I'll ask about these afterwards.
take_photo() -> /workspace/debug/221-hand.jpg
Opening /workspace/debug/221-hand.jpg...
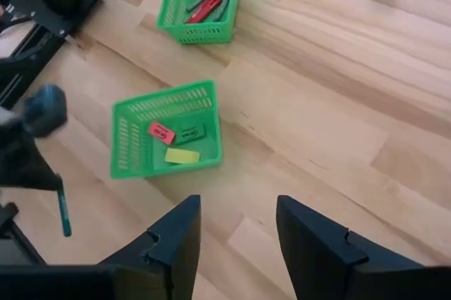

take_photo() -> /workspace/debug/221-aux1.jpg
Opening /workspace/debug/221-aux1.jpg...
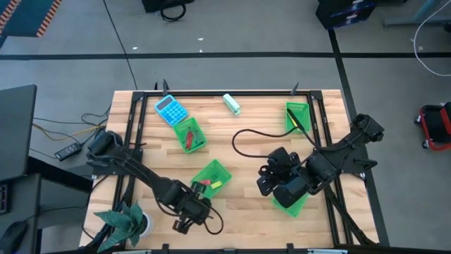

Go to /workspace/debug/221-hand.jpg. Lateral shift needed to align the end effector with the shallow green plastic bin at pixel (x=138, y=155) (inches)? Close to 4.9 inches to the left.
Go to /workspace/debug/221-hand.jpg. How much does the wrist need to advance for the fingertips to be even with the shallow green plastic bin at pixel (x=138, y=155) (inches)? The shallow green plastic bin at pixel (x=138, y=155): 11.9 inches.
